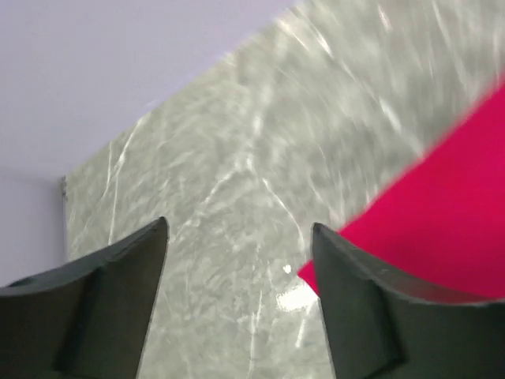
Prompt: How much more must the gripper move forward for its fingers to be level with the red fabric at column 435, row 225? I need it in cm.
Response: 4.8

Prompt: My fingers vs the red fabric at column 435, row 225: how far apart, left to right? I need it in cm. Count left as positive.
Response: -14.4

